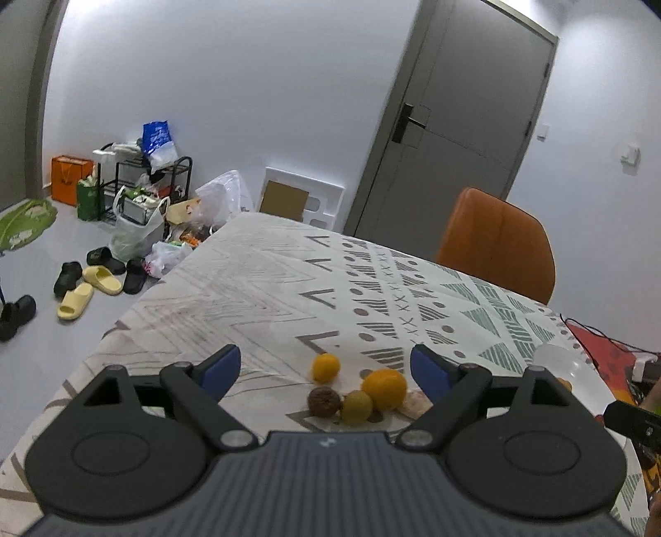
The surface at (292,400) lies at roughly 0.23 m from the camera.
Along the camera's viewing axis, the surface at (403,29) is 1.22 m out.
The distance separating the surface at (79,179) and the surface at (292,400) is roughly 2.22 m.
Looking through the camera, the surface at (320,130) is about 1.54 m away.
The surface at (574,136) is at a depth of 1.03 m.
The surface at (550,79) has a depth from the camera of 1.20 m.
